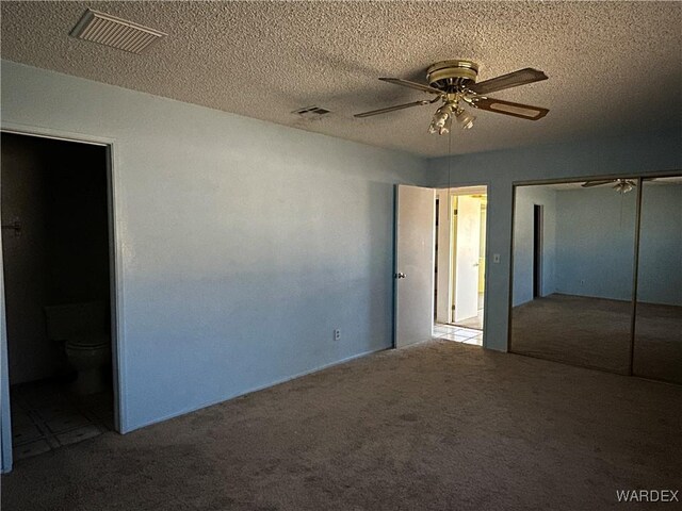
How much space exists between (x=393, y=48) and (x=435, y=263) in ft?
15.3

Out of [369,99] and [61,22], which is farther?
[369,99]

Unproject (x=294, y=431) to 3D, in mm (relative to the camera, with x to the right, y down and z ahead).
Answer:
(-322, 1227, 2982)

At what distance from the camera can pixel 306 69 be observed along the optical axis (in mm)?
2479

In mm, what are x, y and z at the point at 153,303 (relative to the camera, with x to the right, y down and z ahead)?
(-1322, 343, 3031)

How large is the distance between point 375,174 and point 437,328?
2600 mm

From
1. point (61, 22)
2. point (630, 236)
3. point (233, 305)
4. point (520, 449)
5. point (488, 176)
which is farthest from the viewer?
point (488, 176)

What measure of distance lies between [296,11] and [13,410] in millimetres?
3565

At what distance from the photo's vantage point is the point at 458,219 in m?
6.39

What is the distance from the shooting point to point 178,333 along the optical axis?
3.19 metres

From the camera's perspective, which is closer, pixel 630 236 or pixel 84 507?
pixel 84 507

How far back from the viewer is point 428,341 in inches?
214

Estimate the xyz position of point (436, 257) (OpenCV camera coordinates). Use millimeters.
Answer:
(1453, 24, 6531)

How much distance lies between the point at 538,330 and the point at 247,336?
11.0 feet

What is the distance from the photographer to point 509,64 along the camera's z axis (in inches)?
93.4

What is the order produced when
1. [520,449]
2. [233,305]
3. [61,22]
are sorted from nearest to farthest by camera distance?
[61,22] < [520,449] < [233,305]

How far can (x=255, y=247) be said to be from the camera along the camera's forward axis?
3.64 metres

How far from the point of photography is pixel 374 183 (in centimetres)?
479

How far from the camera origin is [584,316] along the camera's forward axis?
4.79 m

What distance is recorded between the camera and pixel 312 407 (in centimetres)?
339

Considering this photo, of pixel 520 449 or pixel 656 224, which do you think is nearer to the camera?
pixel 520 449

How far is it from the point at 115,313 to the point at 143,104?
143 centimetres

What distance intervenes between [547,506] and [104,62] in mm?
3353
